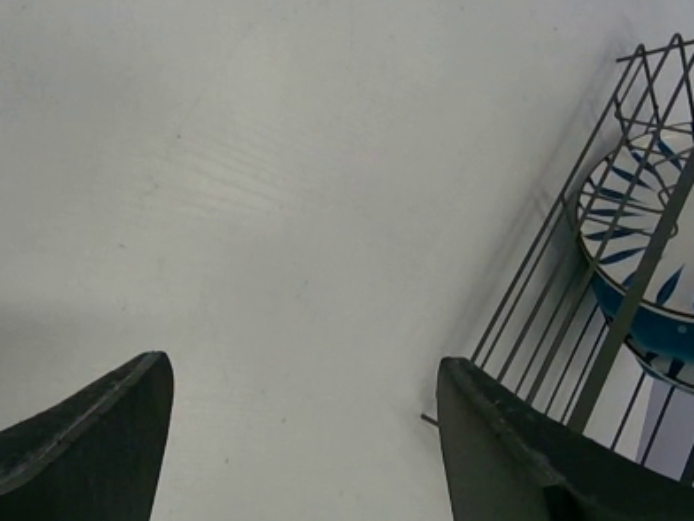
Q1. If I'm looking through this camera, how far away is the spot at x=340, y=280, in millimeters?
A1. Somewhere near 380 millimeters.

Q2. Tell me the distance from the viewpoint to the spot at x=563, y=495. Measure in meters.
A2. The camera is 0.074 meters from the spot at x=563, y=495.

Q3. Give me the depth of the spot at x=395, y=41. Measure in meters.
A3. Looks like 0.386 meters.

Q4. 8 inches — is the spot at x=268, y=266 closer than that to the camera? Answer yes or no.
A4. no

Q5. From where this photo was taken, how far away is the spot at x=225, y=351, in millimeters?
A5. 328 millimeters or so.

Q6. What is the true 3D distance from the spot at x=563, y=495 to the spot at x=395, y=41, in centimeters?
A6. Looks like 34.4 centimeters.

